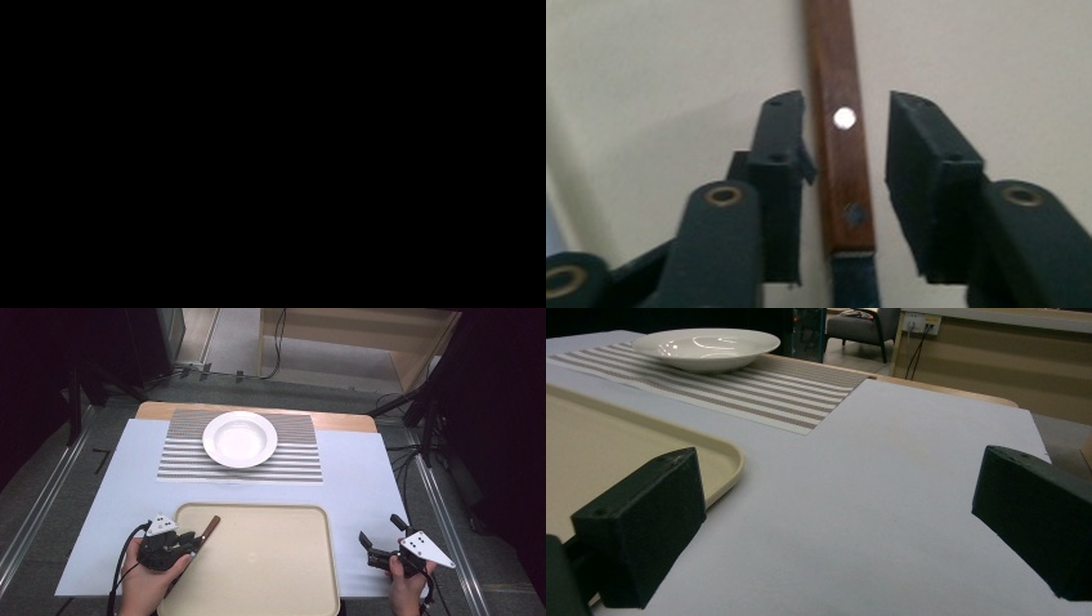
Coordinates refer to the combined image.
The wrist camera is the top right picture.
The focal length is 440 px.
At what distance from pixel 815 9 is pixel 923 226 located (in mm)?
88

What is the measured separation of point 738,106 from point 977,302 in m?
0.085

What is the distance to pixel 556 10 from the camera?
4.93 inches

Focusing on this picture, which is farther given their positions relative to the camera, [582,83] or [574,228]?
[582,83]

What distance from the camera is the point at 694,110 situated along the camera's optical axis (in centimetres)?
12.7

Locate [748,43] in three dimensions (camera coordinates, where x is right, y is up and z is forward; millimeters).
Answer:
(-23, 36, 140)

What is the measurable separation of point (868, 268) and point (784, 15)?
3.50 inches

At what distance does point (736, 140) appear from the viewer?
0.418 feet

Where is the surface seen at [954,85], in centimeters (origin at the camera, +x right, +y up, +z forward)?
(4.8, 2.5, 15.7)

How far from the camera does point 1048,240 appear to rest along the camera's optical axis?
64mm

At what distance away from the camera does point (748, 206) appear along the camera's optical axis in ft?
0.228

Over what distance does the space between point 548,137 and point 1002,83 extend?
149mm

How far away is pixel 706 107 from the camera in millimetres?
128

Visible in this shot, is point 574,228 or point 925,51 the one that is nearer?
point 574,228

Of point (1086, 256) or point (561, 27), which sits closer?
point (1086, 256)

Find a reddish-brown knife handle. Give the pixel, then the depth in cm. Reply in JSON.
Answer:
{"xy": [838, 144], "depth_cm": 11.5}

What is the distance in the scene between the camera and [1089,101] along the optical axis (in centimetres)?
17.2

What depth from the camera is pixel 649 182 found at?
11.7 cm
